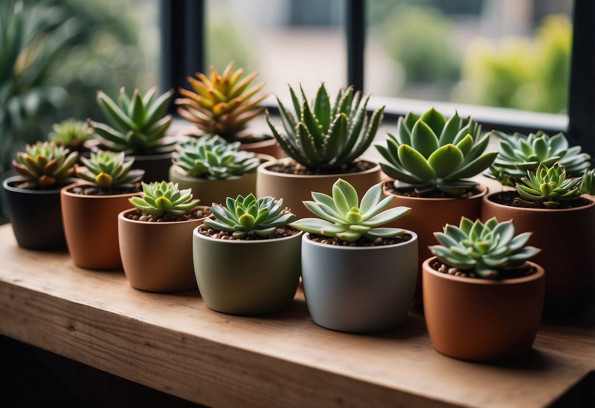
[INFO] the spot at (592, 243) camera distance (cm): 82.7
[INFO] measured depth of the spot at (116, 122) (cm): 106.1
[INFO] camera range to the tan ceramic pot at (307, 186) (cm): 90.3
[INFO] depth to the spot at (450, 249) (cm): 74.9
